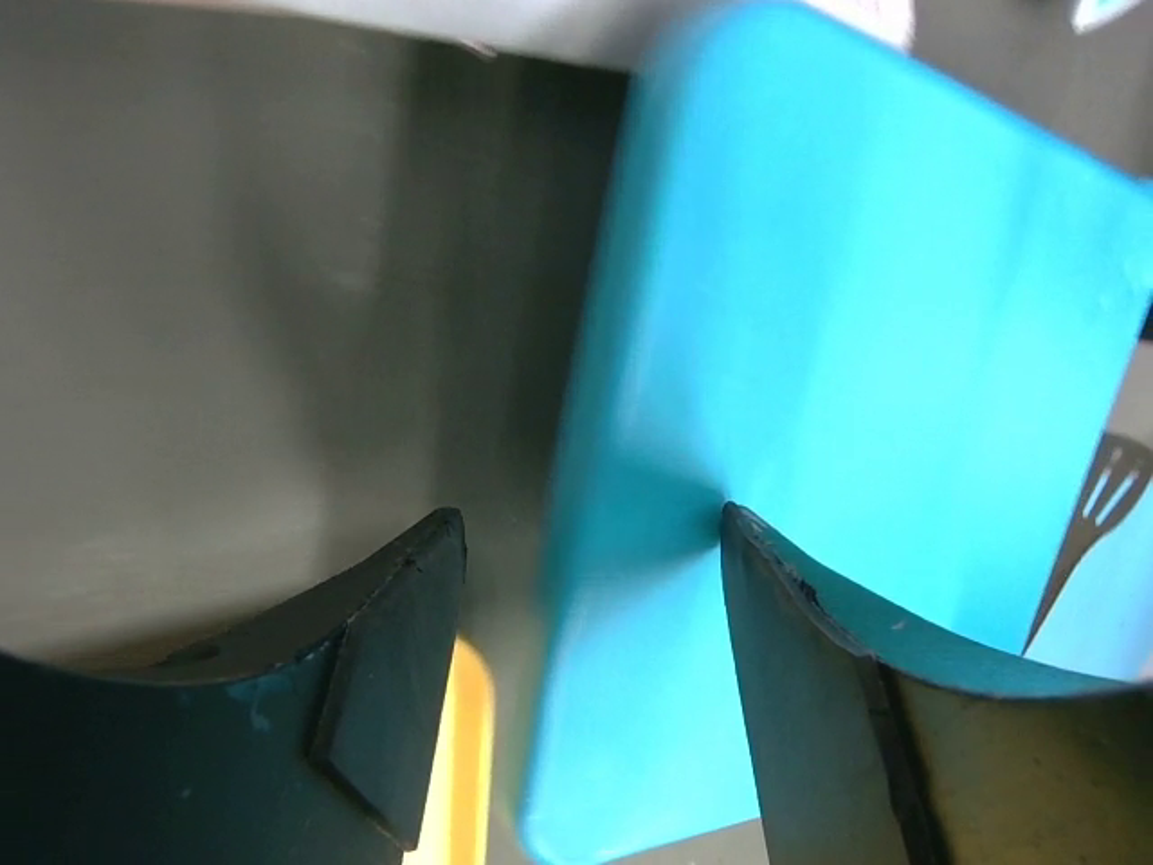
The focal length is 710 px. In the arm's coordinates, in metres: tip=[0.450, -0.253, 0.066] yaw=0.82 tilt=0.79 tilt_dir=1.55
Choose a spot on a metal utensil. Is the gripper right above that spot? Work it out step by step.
Metal utensil: at (1119, 476)
Where the gripper would land: (590, 524)
Gap right in the picture ~ 0.407 m
Gap up in the picture ~ -0.110 m (measured parallel to the ground, though from here the point appears above the landing spot)
Picture right, in the arm's axes = (cos(yaw), sin(yaw)) = (cos(0.82), sin(0.82)) = (0.682, 0.731)
Picture up, in the arm's axes = (-sin(yaw), cos(yaw)) = (-0.731, 0.682)
Move = gap right * picture right + gap up * picture up = 0.407 * (0.682, 0.731) + (-0.110) * (-0.731, 0.682) = (0.358, 0.222) m
Target = tip + move = (0.450, -0.253) + (0.358, 0.222) = (0.808, -0.031) m
Length of the move = sqrt(0.358**2 + 0.222**2) = 0.421 m
Lined up (within 0.02 m)? 0.421 >= 0.02, so no
